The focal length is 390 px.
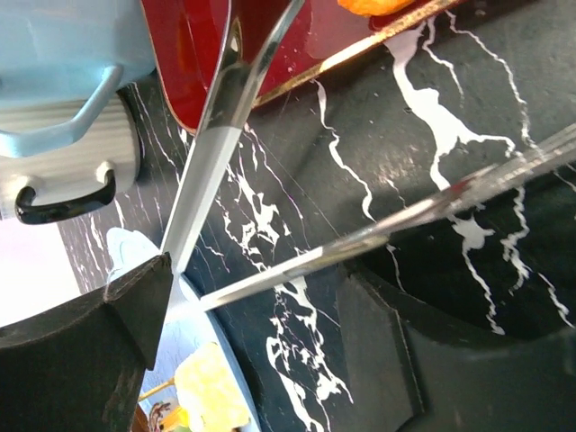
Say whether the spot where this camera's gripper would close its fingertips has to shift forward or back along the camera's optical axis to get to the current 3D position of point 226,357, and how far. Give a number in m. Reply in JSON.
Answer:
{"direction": "forward", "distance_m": 0.067}

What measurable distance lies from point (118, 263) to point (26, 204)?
13.9 centimetres

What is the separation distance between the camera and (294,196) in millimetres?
167

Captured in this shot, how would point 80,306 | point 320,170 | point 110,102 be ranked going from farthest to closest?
point 110,102 > point 320,170 > point 80,306

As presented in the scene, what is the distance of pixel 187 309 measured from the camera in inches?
11.03

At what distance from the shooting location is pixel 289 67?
5.75 inches

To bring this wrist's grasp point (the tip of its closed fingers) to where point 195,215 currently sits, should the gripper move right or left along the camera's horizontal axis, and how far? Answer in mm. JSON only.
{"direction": "left", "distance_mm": 23}

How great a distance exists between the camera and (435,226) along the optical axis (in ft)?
0.397

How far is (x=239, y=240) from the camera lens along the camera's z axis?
0.689 ft

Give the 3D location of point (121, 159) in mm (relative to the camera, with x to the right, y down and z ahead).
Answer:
(-119, -40, 274)

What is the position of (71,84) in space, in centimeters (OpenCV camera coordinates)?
(-11.0, -6.7, 19.3)

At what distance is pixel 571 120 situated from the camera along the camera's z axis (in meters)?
0.089

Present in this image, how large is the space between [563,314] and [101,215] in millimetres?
422

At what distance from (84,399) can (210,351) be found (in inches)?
6.67

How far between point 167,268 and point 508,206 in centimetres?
11.3

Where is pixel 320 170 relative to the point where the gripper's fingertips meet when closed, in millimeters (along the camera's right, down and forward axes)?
(27, -37, 3)

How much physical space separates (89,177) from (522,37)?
25.6 cm

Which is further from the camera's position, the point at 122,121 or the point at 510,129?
the point at 122,121

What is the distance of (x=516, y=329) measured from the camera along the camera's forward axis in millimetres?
110

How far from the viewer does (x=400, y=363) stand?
0.256 feet

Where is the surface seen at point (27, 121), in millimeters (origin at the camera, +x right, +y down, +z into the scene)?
(-161, -59, 233)

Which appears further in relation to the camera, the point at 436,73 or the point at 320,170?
the point at 320,170

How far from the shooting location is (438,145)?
11.4 cm

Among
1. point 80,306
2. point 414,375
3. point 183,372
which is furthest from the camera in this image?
point 183,372

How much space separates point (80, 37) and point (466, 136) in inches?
6.99

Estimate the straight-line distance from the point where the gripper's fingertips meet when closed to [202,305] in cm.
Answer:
12.6
